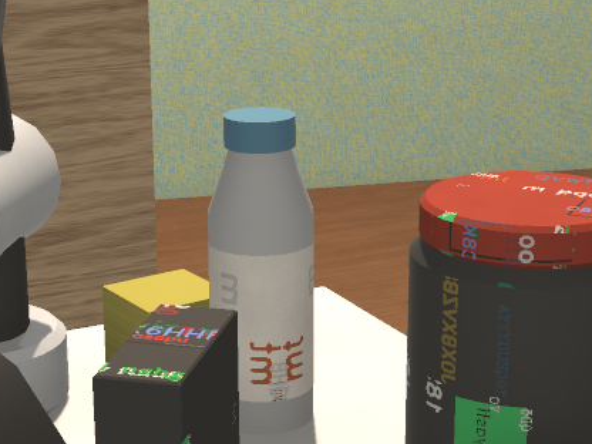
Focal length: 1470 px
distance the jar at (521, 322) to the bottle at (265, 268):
144 millimetres
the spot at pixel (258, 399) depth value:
621 millimetres
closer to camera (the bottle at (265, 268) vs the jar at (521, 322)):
the jar
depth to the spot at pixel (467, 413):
507 millimetres
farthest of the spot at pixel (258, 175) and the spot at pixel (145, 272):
the spot at pixel (145, 272)
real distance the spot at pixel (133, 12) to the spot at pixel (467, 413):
574 millimetres
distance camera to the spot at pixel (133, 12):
1012 millimetres
